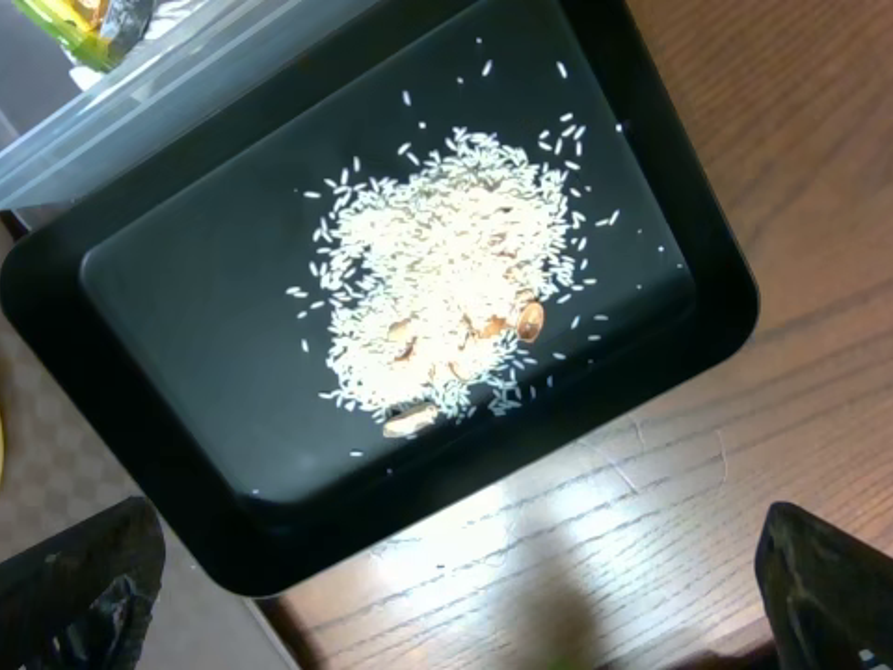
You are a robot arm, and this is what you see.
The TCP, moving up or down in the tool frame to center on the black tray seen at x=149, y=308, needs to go 3.5 cm down.
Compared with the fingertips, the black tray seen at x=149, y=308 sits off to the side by 14.3 cm left.
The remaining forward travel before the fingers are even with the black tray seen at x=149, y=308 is 18.8 cm.
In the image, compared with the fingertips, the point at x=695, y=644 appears lower.
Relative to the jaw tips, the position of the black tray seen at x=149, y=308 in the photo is higher.
